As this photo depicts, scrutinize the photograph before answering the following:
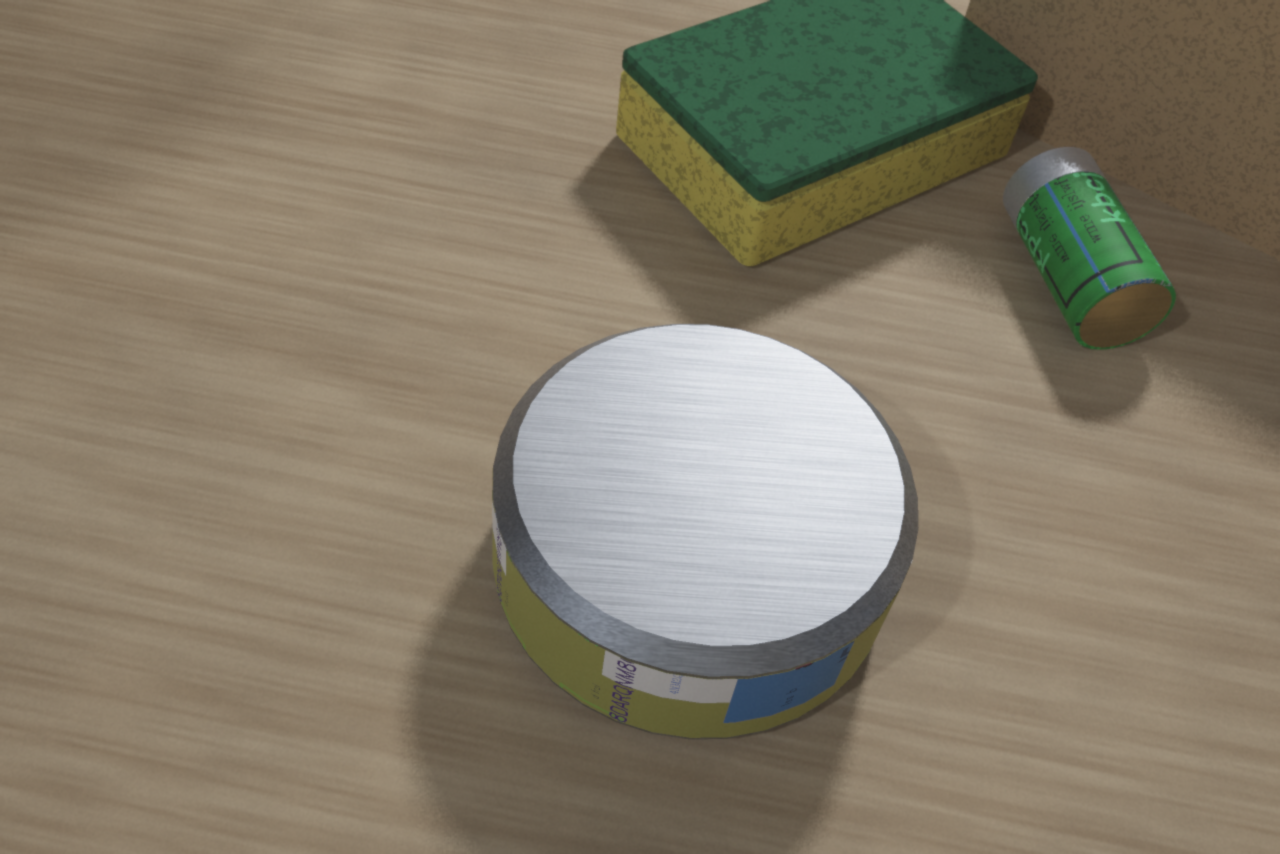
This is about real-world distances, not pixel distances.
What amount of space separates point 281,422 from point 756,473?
0.113 m

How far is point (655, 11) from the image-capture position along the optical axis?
0.398 meters

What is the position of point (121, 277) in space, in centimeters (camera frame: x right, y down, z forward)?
(-12.9, -3.7, 30.8)

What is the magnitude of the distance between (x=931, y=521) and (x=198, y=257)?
0.192 meters

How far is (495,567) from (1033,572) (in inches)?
4.72

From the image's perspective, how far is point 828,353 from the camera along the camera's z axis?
0.313 meters

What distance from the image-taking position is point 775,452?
24.8cm

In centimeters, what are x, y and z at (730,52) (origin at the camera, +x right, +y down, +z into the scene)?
(2.5, -10.2, 33.8)

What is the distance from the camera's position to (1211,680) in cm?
26.5

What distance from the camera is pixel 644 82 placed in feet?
1.087

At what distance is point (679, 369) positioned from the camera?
0.850 ft

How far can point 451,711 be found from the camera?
245 millimetres

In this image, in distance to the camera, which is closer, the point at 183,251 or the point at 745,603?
the point at 745,603

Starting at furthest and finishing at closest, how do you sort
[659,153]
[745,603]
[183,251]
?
[659,153]
[183,251]
[745,603]

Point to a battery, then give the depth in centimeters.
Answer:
[1087, 249], 31.1 centimeters

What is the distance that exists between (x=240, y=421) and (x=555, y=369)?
7.9 centimetres

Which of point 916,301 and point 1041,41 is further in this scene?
point 1041,41

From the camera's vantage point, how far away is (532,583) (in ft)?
0.750
